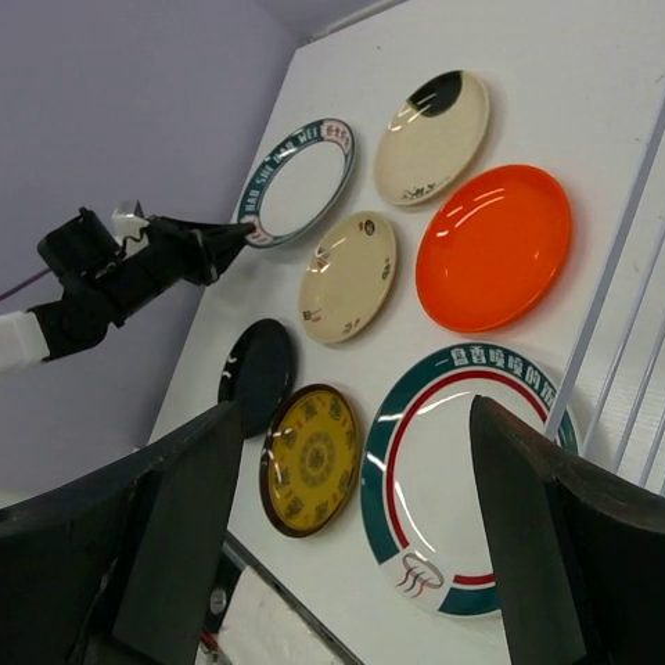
If the image were mistakenly rotated 180 degrees, which side of centre would the orange-red plate located at (495,247) land on, left or right? Left
If the camera had to face away from the orange-red plate located at (495,247), which way would it rotate, right or left? Left
